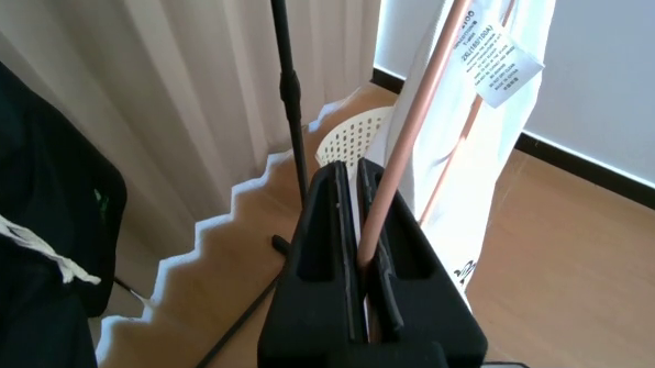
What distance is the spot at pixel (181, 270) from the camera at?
47.0 inches
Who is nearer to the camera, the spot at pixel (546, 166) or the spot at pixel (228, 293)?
the spot at pixel (228, 293)
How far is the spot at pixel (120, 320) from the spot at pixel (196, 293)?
9.5 inches
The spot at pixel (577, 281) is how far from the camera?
41.7 inches
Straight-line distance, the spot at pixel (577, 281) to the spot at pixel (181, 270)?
48.8 inches
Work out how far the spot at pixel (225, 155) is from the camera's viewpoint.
43.8 inches
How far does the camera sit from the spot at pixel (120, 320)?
43.4 inches
